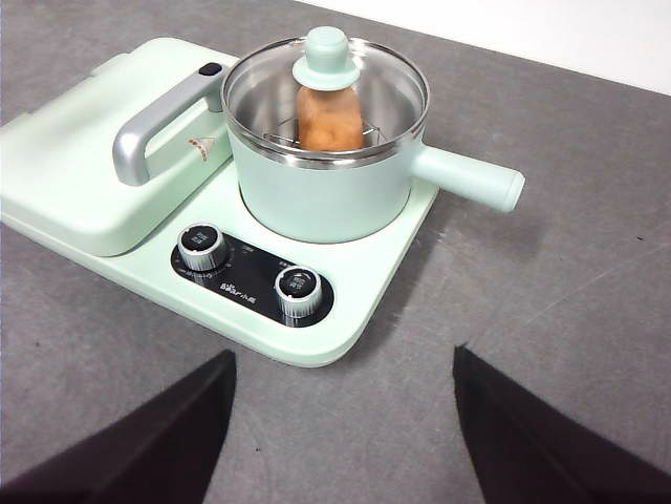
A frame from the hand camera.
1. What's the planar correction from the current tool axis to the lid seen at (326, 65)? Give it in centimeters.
Left 1.3 cm, up 7.3 cm.
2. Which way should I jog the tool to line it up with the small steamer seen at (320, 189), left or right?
Left.
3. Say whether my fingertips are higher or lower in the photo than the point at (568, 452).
Higher.
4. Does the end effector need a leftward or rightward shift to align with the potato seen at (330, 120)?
Left.
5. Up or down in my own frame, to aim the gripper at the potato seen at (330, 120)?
Up.
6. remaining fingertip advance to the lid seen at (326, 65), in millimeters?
251 mm.
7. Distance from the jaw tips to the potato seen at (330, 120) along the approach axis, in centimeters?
26.1 cm.
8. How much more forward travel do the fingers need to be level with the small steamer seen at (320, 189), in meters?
0.228 m.
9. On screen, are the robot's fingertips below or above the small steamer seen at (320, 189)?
Below.
